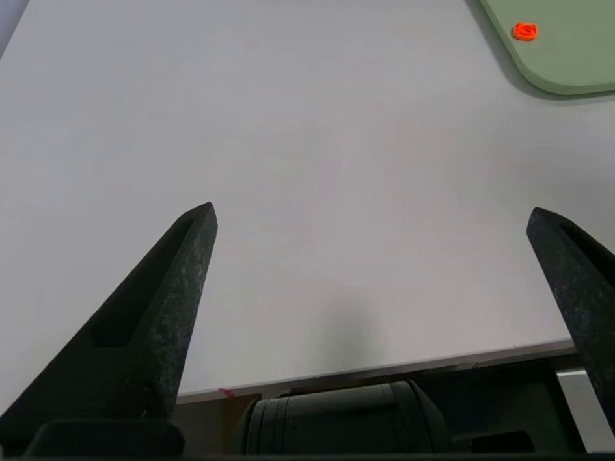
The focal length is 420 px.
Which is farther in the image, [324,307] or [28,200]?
[28,200]

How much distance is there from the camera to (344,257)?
24.3 cm

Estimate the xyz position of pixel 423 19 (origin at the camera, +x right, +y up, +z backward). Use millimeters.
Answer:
(103, 186, -363)

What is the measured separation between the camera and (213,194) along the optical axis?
0.918 feet

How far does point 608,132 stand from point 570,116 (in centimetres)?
2.7

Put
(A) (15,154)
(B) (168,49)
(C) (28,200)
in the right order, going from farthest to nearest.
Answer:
(B) (168,49) > (A) (15,154) > (C) (28,200)

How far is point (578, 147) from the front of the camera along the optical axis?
26.7 cm

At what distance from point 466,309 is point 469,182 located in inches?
3.45

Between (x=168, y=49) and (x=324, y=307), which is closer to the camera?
(x=324, y=307)

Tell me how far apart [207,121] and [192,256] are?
9.33 inches

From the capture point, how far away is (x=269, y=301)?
0.767 feet

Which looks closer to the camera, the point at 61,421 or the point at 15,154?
the point at 61,421

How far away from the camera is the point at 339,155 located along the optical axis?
286mm

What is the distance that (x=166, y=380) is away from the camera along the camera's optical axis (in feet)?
0.28

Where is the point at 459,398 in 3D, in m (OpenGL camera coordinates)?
(0.078, -0.086, -0.208)

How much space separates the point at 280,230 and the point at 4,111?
10.24 inches

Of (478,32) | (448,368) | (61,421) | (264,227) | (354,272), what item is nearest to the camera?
(61,421)

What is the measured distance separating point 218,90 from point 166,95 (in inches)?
1.61

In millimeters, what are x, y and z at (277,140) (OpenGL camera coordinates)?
(-20, 63, -300)

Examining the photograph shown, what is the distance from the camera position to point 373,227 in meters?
0.25

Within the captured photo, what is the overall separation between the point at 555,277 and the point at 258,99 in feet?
0.88

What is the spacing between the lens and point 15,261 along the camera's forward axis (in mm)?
270

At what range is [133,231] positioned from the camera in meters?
0.27
